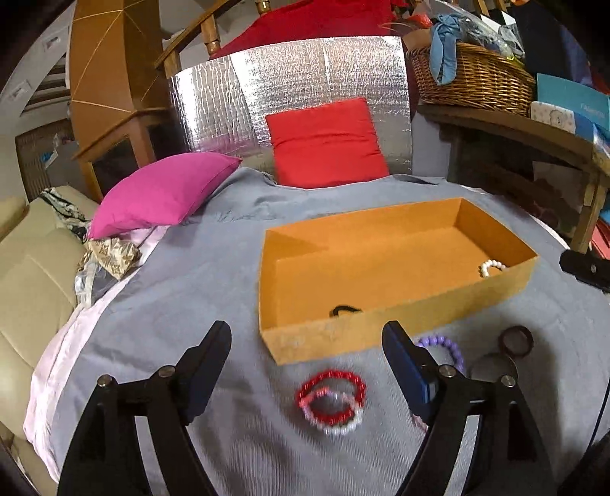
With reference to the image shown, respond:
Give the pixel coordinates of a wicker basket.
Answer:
(473, 76)

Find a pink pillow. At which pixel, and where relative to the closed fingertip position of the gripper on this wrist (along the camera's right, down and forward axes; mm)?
(164, 191), offset (-304, -188, 295)

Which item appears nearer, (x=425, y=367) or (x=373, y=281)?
(x=425, y=367)

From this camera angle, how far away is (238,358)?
0.25 m

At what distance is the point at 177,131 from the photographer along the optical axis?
2.637 ft

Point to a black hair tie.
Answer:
(345, 308)

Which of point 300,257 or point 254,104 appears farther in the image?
point 254,104

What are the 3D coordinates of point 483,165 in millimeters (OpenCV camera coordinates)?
(807, -434, 762)

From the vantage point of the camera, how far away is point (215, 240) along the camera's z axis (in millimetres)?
494

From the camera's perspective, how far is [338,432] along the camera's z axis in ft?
0.54

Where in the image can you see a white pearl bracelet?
(492,267)

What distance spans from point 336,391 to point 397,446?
0.08 meters

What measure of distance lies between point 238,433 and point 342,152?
0.82 metres

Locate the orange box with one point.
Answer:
[381,330]

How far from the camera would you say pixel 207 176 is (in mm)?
530

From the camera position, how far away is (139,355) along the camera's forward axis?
0.852 ft

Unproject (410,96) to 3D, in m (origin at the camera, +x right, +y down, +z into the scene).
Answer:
(0.445, -0.694, 0.724)

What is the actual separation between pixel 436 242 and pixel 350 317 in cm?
25.8

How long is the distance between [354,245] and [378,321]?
0.652 feet

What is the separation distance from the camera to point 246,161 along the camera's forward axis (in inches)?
36.89

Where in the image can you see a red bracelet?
(331, 395)

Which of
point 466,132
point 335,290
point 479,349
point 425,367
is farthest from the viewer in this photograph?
point 466,132

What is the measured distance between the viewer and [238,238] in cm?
48.3
